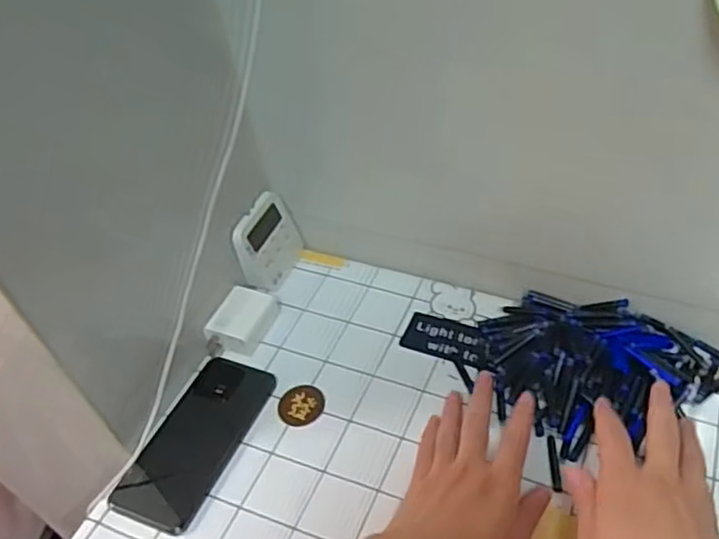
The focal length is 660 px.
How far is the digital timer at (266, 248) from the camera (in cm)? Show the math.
Edges: (290, 215), (242, 275)
Actual size ≈ 7.6 cm
Size in pixels = √((290 - 242)² + (275 - 215)²) = 77 px
Distance = focal length × actual size / size in pixels = 660 × 7.6 / 77 = 65.1 cm
